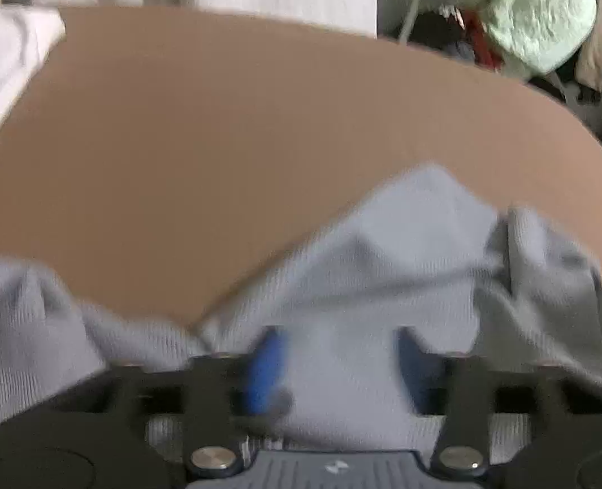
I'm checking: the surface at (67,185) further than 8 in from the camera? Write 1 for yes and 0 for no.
1

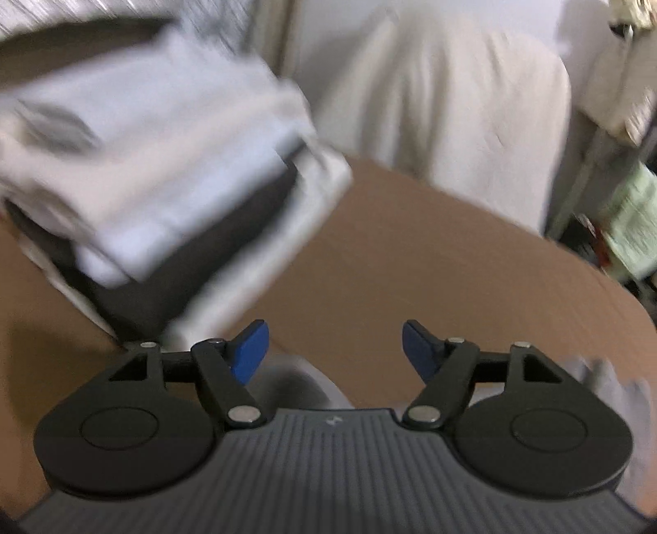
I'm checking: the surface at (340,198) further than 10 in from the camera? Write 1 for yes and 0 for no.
1

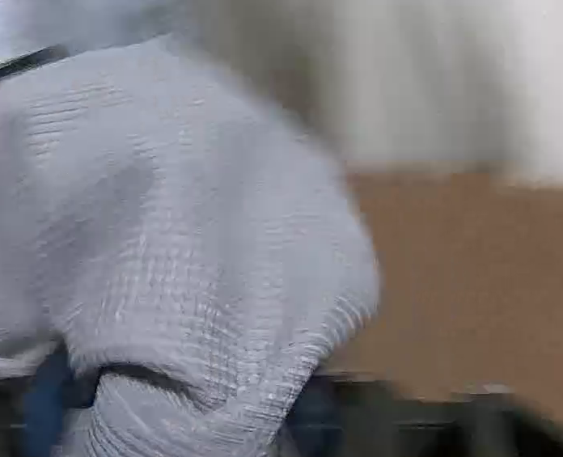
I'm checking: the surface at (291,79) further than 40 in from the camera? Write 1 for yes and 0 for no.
1

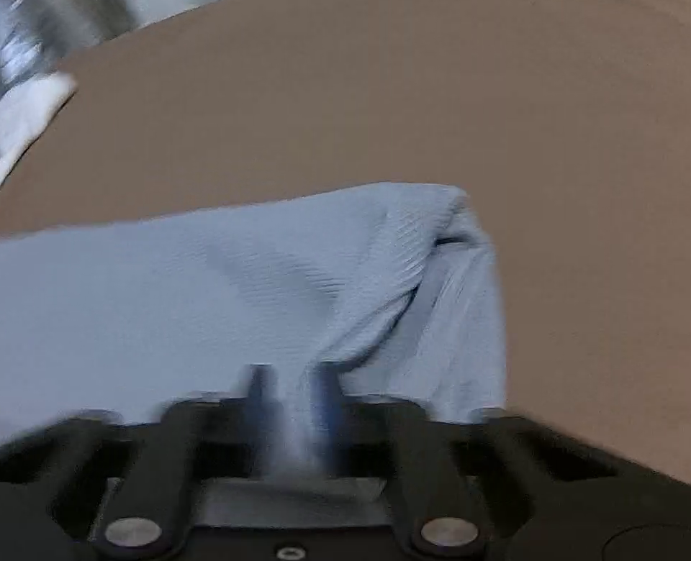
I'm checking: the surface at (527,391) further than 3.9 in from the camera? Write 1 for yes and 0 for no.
1

